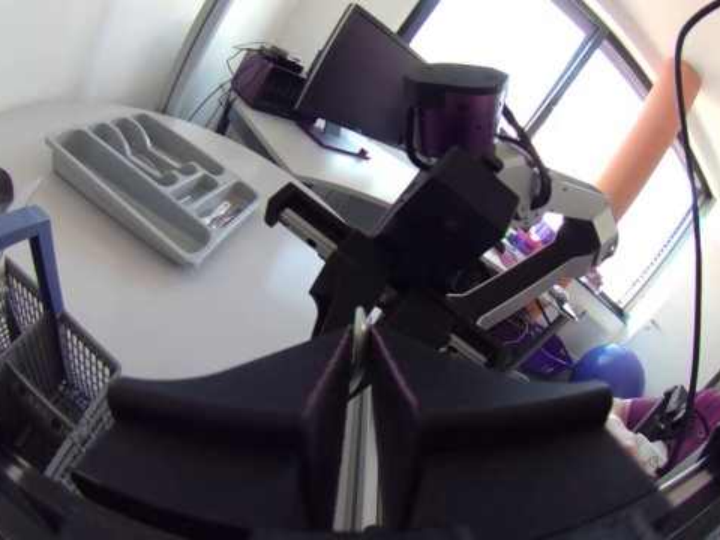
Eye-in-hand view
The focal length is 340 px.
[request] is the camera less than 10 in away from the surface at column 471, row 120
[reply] Yep
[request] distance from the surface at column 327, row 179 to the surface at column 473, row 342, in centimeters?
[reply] 92.1 cm
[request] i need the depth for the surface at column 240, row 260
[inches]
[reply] 20.6 in
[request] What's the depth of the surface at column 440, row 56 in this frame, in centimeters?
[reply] 187.4 cm
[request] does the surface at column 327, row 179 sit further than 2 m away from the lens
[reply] Nope
